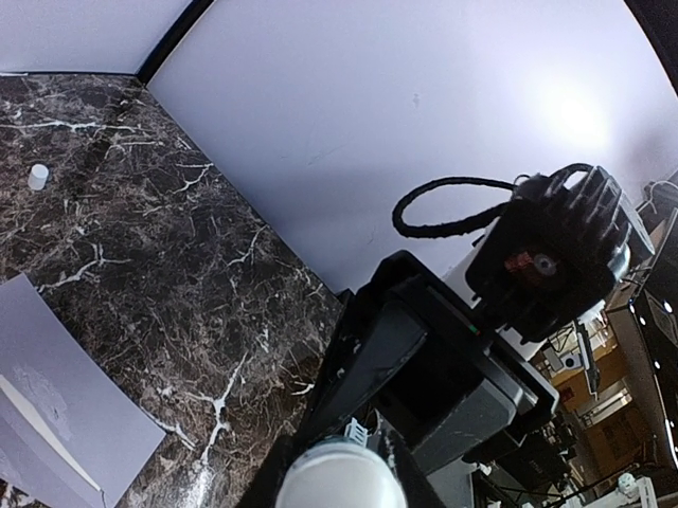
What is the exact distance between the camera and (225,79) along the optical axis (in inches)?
28.58

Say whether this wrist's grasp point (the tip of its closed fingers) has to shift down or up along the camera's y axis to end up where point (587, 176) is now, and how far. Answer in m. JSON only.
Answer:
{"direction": "up", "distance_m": 0.075}

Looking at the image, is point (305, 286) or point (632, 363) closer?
point (305, 286)

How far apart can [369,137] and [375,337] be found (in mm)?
645

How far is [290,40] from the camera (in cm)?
67.0

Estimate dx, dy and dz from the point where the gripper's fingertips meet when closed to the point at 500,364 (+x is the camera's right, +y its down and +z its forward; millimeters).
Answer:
(69, -8, 44)

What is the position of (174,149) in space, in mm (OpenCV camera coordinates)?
(-300, -204, 637)

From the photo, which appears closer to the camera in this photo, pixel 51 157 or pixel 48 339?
pixel 48 339

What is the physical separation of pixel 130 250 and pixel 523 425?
0.451 metres

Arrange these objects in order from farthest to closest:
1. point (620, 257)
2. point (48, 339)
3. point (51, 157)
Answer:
point (51, 157)
point (48, 339)
point (620, 257)

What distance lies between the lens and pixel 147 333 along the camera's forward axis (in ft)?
1.208

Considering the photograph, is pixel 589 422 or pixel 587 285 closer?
pixel 587 285

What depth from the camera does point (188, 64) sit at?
2.388 feet

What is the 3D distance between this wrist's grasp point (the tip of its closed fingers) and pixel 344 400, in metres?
0.023

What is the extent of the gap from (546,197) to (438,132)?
667mm

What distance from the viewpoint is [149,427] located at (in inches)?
11.76

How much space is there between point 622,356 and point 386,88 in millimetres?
6144

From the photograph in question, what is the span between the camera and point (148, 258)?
0.436 m

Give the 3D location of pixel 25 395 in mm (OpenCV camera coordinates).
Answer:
(-259, 119, 218)

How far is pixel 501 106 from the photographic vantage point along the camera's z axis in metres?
0.632

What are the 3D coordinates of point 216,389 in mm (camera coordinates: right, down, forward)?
(-134, 158, 395)

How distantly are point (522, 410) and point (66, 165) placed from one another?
0.550 m

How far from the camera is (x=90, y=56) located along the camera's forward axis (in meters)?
0.544

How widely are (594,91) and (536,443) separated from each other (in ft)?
10.819

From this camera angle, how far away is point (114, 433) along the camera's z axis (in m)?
0.265

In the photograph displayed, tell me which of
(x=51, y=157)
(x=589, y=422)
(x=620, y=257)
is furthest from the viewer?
(x=589, y=422)

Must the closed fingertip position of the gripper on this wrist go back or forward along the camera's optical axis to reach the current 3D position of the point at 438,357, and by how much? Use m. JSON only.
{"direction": "forward", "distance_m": 0.039}
